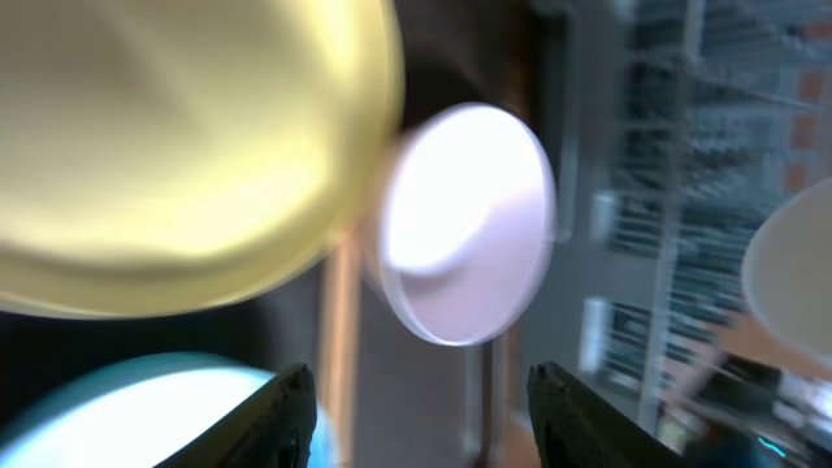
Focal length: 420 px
In the left-right direction, the yellow plate located at (200, 111) is displaced from the claw by 8.5 centimetres left.
In the gripper's forward direction, the gap from the tips to the yellow plate located at (200, 111) measures 9.9 centimetres.
In end-effector coordinates, the vertical delta from the gripper's pointing axis to the yellow plate located at (200, 111) is 4.3 centimetres up.
